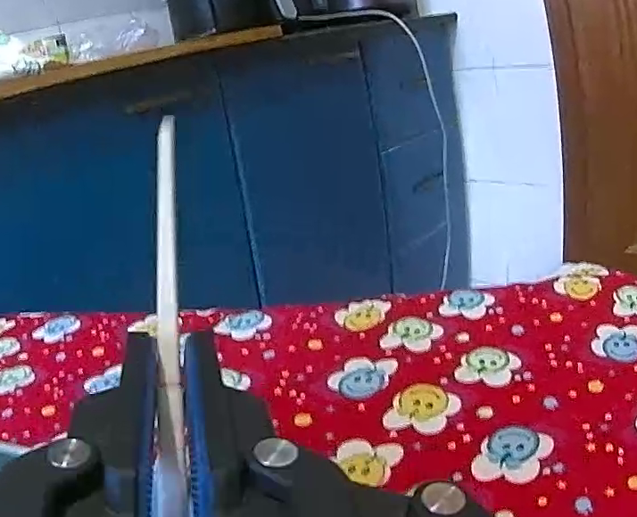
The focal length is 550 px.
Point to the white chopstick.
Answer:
(165, 233)

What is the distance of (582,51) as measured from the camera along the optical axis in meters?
1.091

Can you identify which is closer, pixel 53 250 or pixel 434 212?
pixel 53 250

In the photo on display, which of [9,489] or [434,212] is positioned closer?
[9,489]

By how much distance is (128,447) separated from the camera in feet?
0.262

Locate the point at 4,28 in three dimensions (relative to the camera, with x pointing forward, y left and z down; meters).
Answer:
(0.947, 0.646, -0.495)

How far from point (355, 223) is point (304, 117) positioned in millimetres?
256

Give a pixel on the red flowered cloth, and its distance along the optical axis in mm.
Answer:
(565,393), 267 mm

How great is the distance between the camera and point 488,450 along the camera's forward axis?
24.1 centimetres

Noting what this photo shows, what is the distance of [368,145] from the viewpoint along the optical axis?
1.106 meters

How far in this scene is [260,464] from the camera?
0.259 ft

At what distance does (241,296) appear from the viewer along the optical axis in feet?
2.982

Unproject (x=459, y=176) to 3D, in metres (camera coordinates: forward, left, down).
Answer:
(1.429, -0.386, -0.209)

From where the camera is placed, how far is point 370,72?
1078 mm

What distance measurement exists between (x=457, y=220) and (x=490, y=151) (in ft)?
0.668

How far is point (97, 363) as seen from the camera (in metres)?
0.358

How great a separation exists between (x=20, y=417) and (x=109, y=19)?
110.5cm

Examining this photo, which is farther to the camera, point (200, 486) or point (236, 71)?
point (236, 71)

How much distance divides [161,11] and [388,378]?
121.7cm
